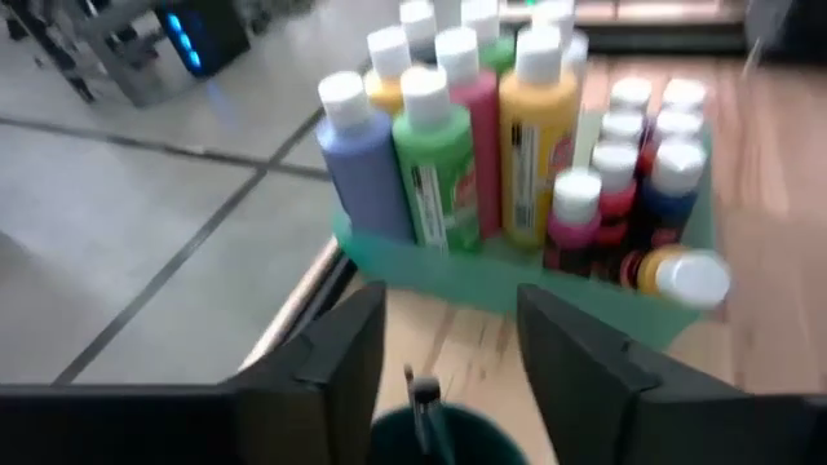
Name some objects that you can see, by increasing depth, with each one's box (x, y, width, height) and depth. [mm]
1. small paint bottle: [610, 245, 121, 65], 207 mm
2. green paint bottle: [393, 67, 88, 185], 245 mm
3. blue paint bottle: [315, 72, 99, 171], 254 mm
4. yellow paint bottle: [499, 26, 80, 222], 255 mm
5. small paint bottle: [543, 168, 59, 110], 256 mm
6. small paint bottle: [592, 142, 46, 137], 256 mm
7. small paint bottle: [634, 140, 73, 109], 262 mm
8. small paint bottle: [637, 110, 67, 68], 270 mm
9. pink paint bottle: [435, 27, 66, 213], 271 mm
10. small paint bottle: [598, 110, 47, 42], 278 mm
11. yellow paint bottle: [363, 26, 48, 90], 279 mm
12. teal tray: [333, 112, 383, 238], 280 mm
13. small paint bottle: [662, 79, 45, 35], 289 mm
14. green paint bottle: [461, 0, 55, 78], 295 mm
15. small paint bottle: [609, 78, 44, 37], 298 mm
16. black electronic device: [155, 0, 94, 78], 2721 mm

